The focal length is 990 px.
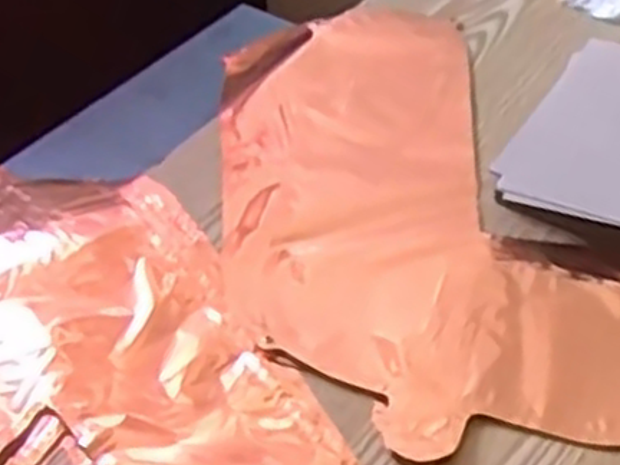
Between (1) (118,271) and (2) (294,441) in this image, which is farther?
(1) (118,271)

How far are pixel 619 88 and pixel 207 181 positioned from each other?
0.284 metres

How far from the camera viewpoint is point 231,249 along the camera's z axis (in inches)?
24.69

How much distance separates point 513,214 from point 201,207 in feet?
0.663

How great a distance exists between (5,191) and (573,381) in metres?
0.400

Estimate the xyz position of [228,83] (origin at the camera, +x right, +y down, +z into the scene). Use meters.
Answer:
(-0.063, -0.115, 0.781)

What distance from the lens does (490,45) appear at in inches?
30.54

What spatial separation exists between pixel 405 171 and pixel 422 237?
0.070 metres

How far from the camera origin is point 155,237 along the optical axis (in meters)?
0.623

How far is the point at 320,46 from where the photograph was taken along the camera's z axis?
0.786 metres

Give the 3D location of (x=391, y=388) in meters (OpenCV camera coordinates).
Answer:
(0.044, 0.085, 0.535)

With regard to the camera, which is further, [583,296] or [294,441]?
[583,296]

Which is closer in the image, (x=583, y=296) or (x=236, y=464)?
(x=236, y=464)

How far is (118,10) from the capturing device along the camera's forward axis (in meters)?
1.233

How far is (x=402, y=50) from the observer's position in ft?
2.546

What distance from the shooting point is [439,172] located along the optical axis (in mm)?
671

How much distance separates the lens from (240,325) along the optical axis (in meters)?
0.573

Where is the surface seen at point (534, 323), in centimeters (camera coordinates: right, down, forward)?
(12.8, 5.2, 56.3)

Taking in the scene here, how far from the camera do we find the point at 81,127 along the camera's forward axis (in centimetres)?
76.9

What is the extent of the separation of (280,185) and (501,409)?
230 mm

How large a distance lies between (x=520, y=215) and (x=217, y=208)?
0.196 m
